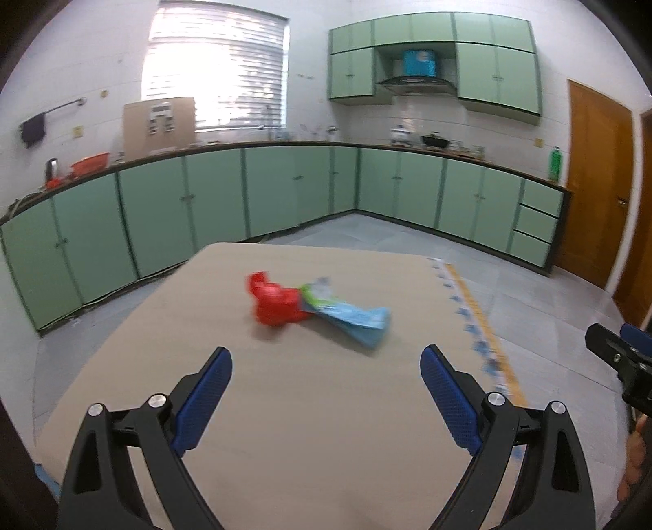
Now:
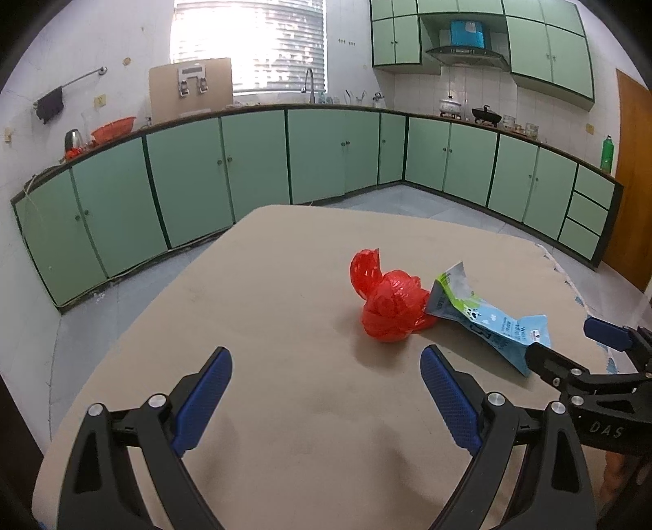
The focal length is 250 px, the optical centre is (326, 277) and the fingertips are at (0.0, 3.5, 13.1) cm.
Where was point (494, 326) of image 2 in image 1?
[343, 316]
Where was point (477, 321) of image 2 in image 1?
[330, 312]
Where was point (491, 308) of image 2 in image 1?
[345, 305]
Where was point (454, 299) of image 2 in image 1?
[312, 299]
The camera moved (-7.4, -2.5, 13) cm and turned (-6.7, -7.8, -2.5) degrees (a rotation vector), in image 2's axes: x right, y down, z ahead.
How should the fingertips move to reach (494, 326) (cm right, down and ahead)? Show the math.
In image 1: (343, 316)
Lens distortion: too large to triangulate
Depth ≈ 15.9 cm
Right of the camera ≈ 13.0 cm
Down from the camera ≈ 3.8 cm
Offset = (right, down, depth) − fingertips = (13.0, 3.8, 15.9) − (0.0, 3.5, 13.1) = (13.0, 0.3, 2.8) cm
Is that point where the fingertips would close? no
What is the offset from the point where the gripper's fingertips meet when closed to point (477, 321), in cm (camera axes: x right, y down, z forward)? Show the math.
In image 1: (330, 312)
Lens distortion: too large to triangulate
Depth ≈ 16.4 cm
Right of the camera ≈ 11.5 cm
Down from the camera ≈ 3.3 cm
Offset = (right, down, depth) − fingertips = (11.5, 3.3, 16.4) − (0.0, 3.5, 13.1) = (11.5, -0.2, 3.3) cm
Is that point where the fingertips would close? no
